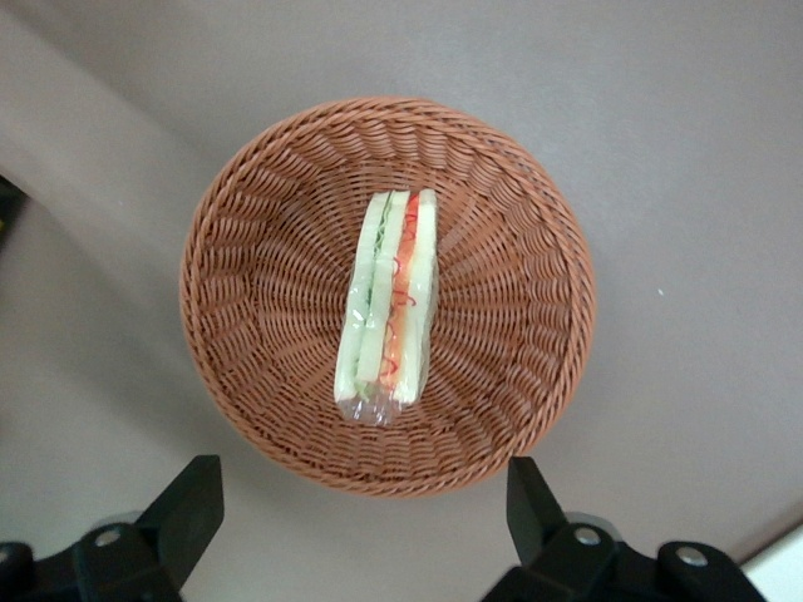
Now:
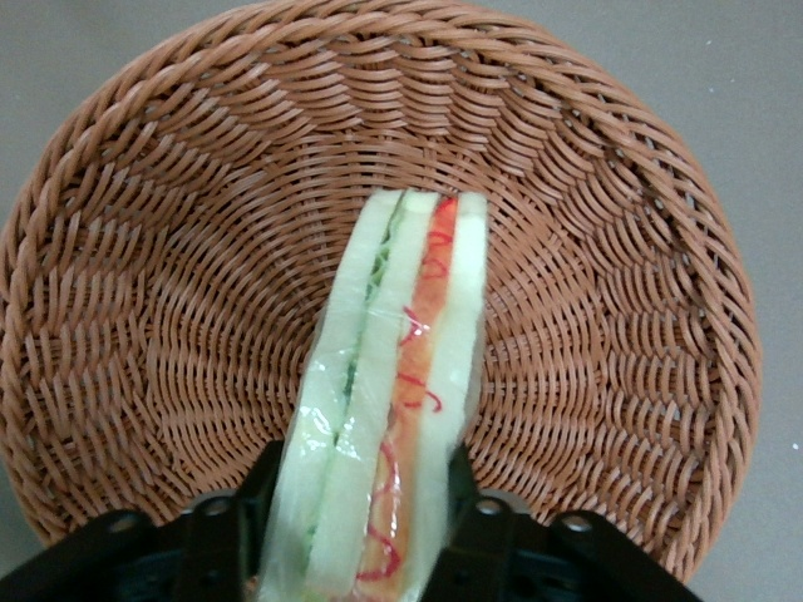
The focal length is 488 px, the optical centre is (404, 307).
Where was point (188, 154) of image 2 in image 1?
[265, 178]
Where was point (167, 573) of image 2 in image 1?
on the gripper
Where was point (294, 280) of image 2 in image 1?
[332, 240]
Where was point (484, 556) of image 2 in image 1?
on the gripper
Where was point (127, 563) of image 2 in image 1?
on the gripper
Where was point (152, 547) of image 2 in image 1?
on the gripper
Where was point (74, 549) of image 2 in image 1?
on the gripper
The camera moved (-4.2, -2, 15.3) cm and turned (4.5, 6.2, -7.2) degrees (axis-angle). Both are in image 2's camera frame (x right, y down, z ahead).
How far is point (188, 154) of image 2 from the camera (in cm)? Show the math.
In image 1: (265, 178)
Lens distortion: small
Without the rotation = (265, 178) rotated by (-4.5, -6.2, 7.2) degrees = (225, 194)
Shift in y = 194 − 154 = 40 px
Pixels from centre = 194 − 307 = -113 px
Depth = (focal length × move down − pixels from centre × move ahead) / shift = (488 × (-2) − (-113) × 15.3) / 40 = (-976 − (-1728.9)) / 40 = 752.9 / 40 = 18.8 cm
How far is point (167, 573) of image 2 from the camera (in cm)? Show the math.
In image 1: it moves with the camera, so can't triangulate
Depth ≈ 9.8 cm
